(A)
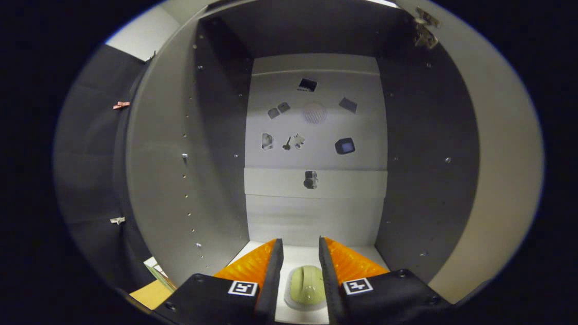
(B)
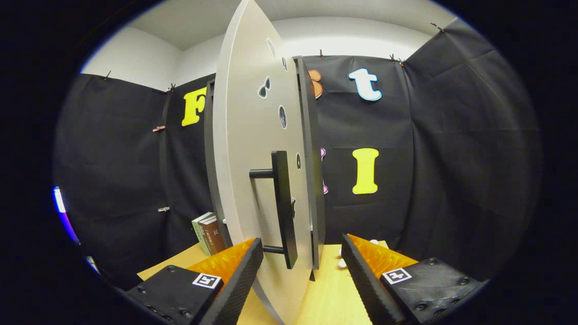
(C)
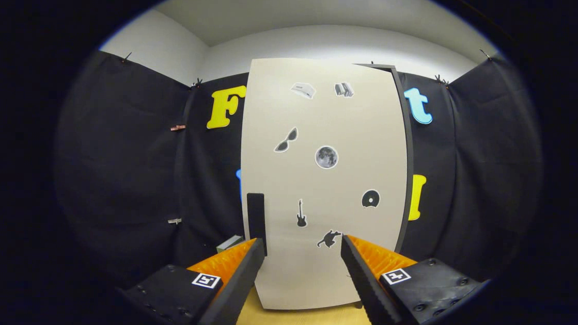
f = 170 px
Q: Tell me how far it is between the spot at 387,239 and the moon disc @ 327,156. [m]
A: 0.273
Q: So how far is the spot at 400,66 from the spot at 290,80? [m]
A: 1.042
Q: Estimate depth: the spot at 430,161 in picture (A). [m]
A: 0.193
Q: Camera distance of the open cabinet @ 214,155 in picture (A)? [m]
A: 0.294
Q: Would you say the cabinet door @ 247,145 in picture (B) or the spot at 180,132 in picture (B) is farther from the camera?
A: spot at 180,132 in picture (B)
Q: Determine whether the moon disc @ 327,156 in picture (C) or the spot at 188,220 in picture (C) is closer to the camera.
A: moon disc @ 327,156 in picture (C)
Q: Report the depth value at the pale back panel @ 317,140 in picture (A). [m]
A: 0.399
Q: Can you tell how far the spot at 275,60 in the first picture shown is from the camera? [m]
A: 0.412
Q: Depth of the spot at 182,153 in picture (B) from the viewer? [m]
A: 1.089
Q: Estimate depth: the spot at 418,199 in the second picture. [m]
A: 0.844
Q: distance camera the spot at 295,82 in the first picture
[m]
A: 0.406
